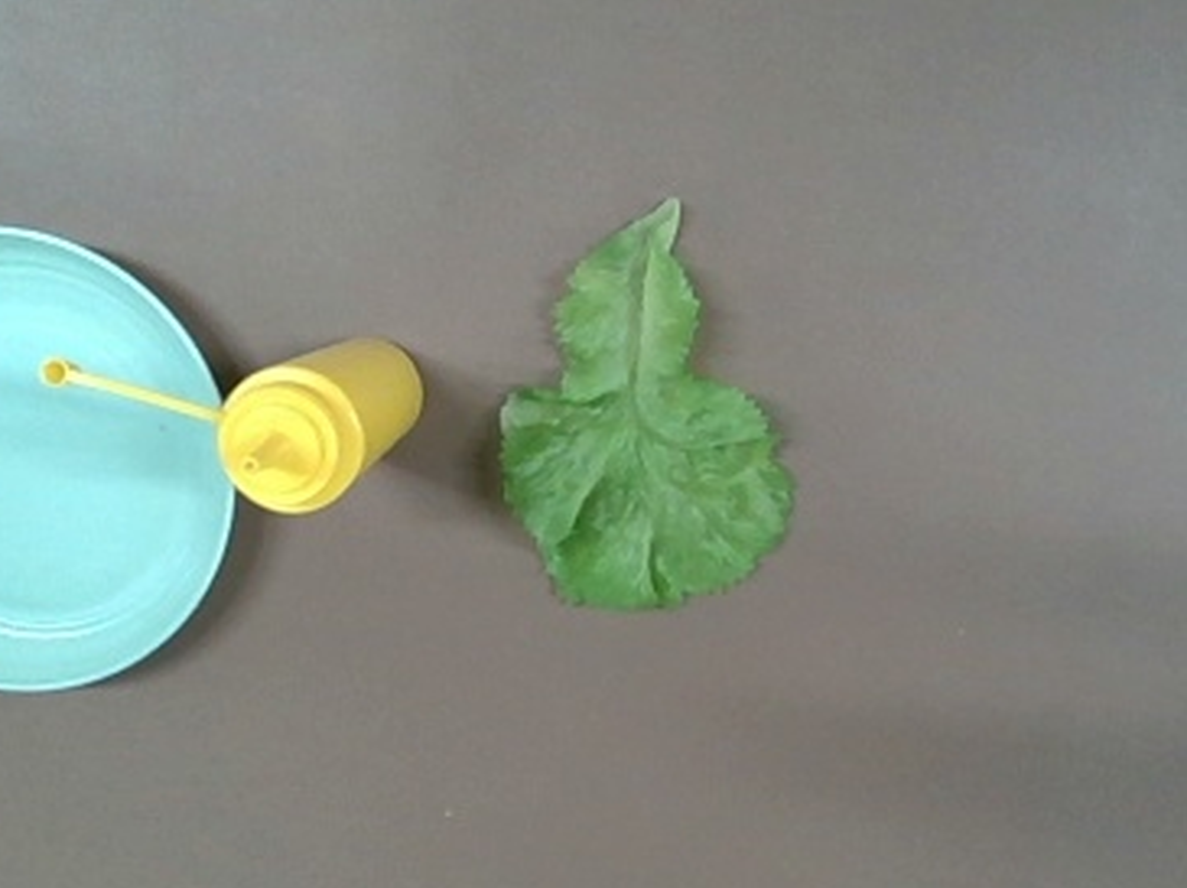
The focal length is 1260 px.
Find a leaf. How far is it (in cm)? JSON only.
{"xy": [645, 476], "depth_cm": 53.3}
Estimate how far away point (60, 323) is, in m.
0.53
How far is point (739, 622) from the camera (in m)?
0.55
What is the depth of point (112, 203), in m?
0.53
